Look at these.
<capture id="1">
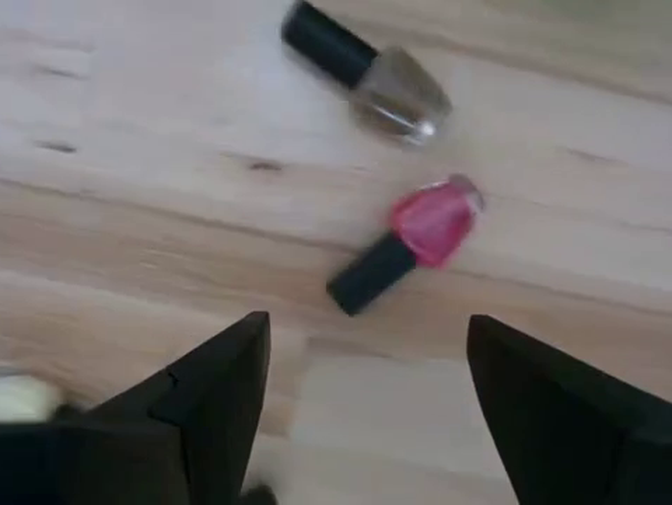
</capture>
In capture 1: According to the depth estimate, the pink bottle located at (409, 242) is 15 cm from the camera.
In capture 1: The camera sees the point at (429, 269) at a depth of 17 cm.
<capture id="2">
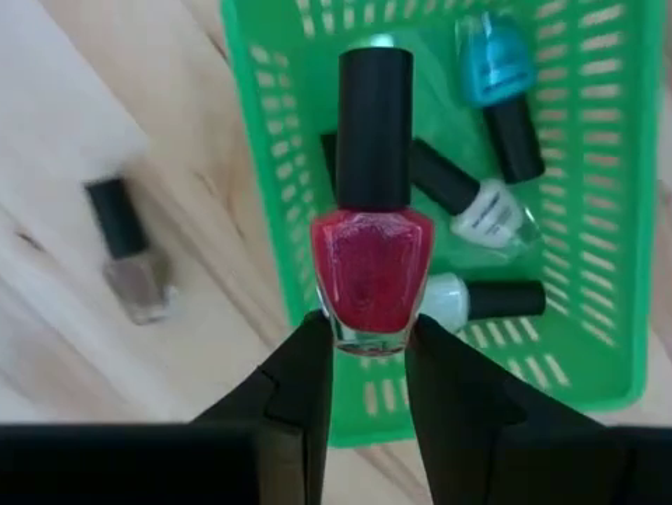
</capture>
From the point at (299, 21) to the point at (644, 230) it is 13 cm.
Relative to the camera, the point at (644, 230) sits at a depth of 14 cm.
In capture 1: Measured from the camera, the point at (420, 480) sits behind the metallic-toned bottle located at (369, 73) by 3 cm.
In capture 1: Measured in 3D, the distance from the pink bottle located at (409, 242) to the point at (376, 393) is 6 cm.
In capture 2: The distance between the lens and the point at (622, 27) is 13 cm.
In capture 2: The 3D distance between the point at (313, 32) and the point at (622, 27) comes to 10 cm.
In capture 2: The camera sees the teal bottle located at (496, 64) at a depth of 16 cm.
